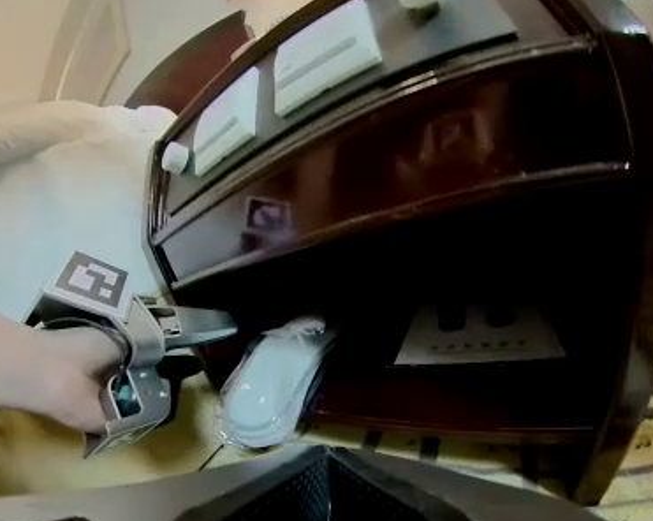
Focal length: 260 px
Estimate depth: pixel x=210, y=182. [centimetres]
25.5 cm.

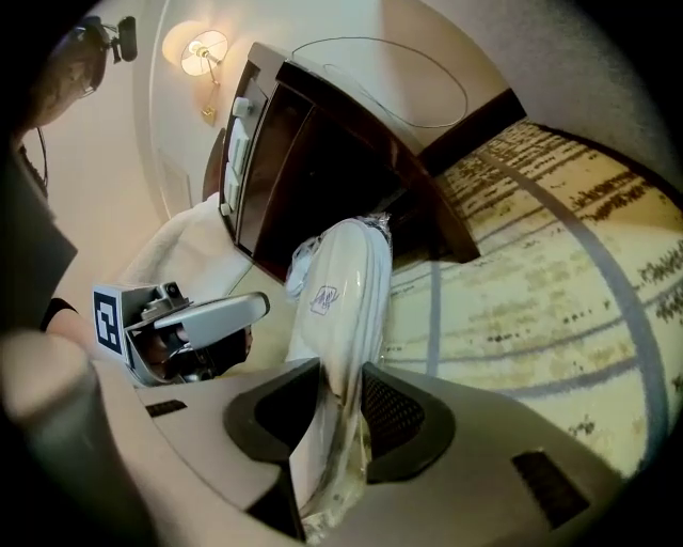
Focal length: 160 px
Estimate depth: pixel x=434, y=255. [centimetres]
28.6 cm.

